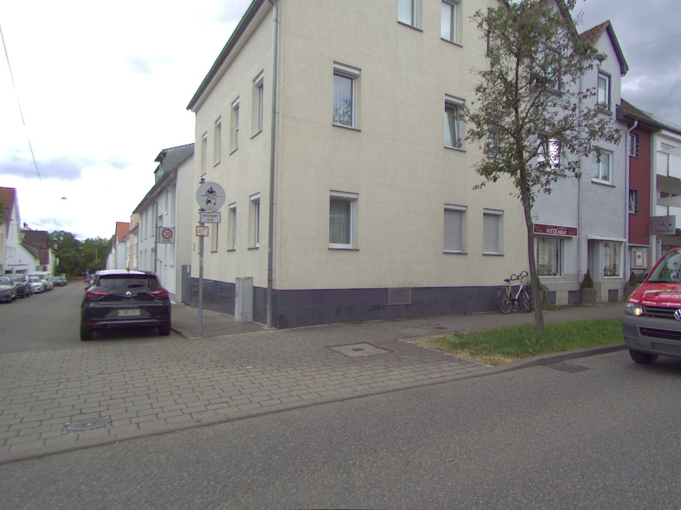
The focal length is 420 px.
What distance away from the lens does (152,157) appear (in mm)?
26434

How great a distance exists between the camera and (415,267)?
1140cm

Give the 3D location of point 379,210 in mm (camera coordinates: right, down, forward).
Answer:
(997, -1103, 10775)

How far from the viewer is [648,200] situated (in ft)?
72.5

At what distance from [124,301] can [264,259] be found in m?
3.09

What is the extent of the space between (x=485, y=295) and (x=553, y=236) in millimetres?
5089

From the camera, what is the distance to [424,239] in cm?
1161

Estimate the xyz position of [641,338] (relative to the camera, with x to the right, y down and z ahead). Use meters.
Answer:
(4.90, 1.30, 6.86)

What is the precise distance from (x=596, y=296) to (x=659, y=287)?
36.0 feet

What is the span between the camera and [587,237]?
16959 mm

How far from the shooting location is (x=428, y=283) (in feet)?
38.2

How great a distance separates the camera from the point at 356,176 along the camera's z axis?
10.4 meters

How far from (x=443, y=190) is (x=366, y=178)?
8.70 feet

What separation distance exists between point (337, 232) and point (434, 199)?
9.92 feet

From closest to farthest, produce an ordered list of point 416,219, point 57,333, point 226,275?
point 57,333 < point 416,219 < point 226,275

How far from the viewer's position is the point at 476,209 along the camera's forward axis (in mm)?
12681

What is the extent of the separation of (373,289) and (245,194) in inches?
166

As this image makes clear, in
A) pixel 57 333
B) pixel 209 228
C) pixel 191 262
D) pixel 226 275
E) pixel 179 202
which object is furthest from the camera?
pixel 179 202

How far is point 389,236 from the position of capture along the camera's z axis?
10.9 m

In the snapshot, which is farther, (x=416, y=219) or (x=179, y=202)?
(x=179, y=202)

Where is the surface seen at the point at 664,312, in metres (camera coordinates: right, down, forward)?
(4.77, 0.81, 6.20)

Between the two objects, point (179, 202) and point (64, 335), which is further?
point (179, 202)

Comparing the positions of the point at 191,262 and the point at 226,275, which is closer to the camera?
the point at 226,275
